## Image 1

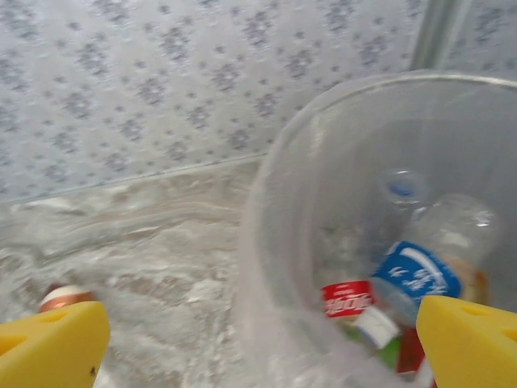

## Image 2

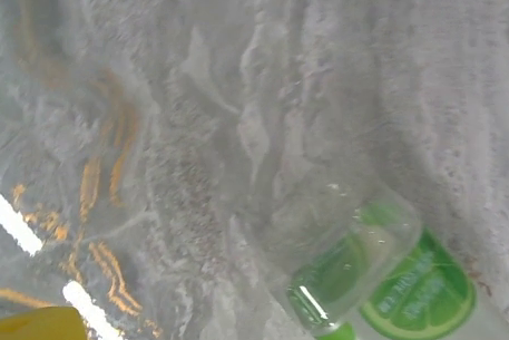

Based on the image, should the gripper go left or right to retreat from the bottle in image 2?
Left.
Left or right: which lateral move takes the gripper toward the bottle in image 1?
Right.
